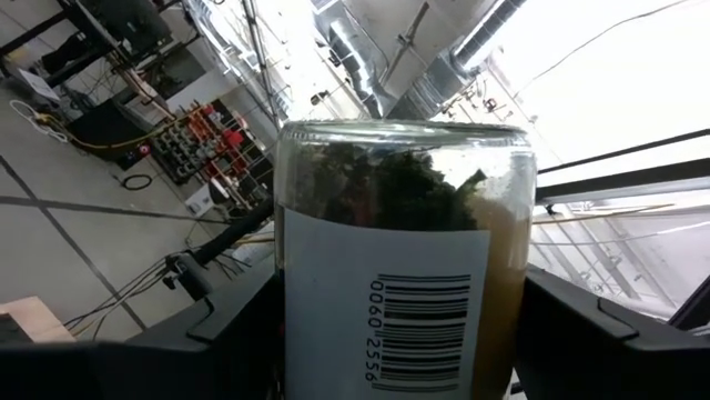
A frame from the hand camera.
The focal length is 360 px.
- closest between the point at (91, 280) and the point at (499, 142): the point at (499, 142)
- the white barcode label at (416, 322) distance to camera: 0.07 m
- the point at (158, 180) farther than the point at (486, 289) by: 4.56 m
